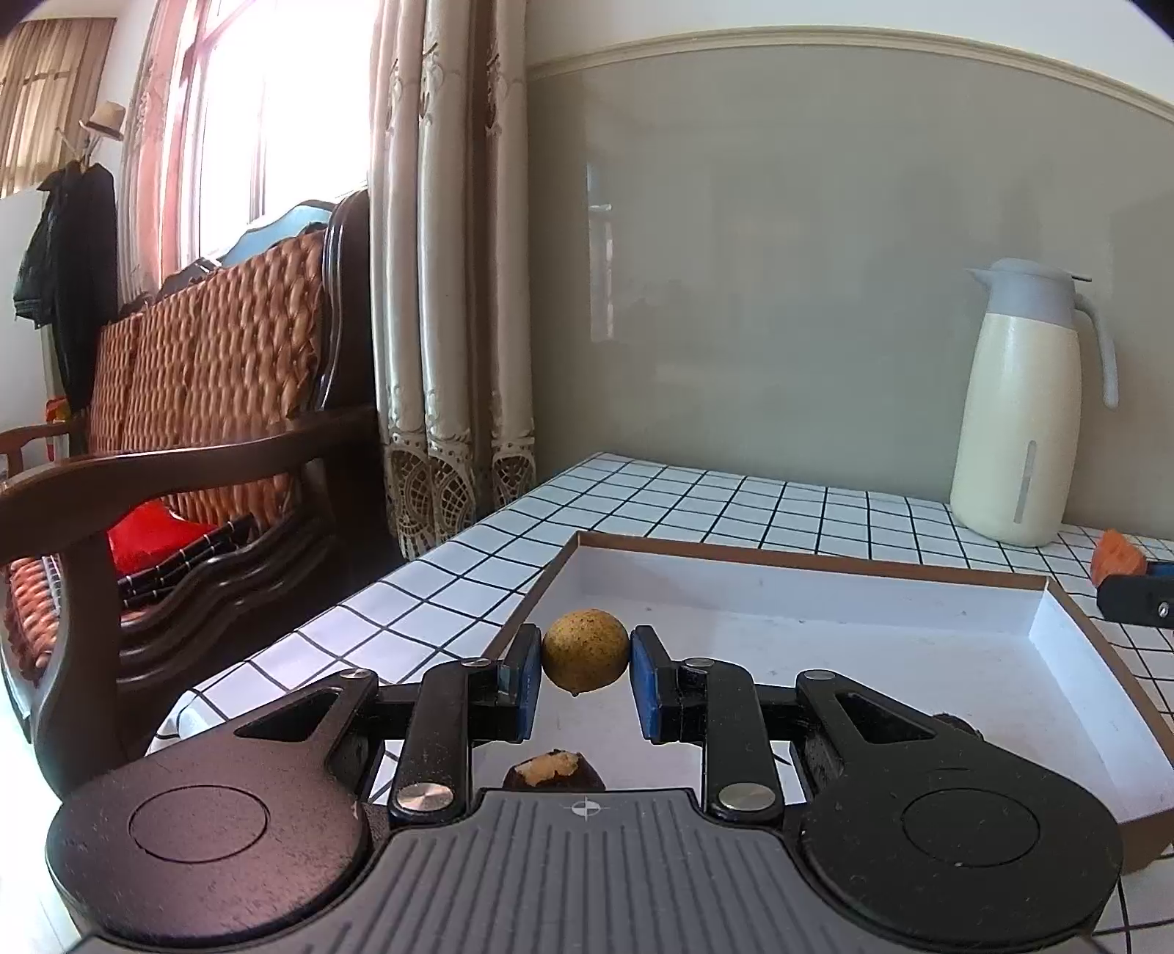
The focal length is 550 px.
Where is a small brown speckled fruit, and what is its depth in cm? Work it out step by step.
Pixel: (585, 643)
Endpoints: (574, 611), (595, 689)
Size in the image = sqrt((595 - 574)^2 + (689 - 611)^2) = 81 px
Actual size ≈ 2.2 cm
Depth = focal length * actual size / size in the image = 550 * 2.2 / 81 = 14.9 cm
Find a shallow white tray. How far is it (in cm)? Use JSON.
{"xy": [1000, 650], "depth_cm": 27.1}
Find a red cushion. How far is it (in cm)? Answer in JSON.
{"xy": [148, 534], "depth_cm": 68.7}
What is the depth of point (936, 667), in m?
0.268
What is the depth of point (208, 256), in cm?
104.9
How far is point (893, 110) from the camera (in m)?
0.426
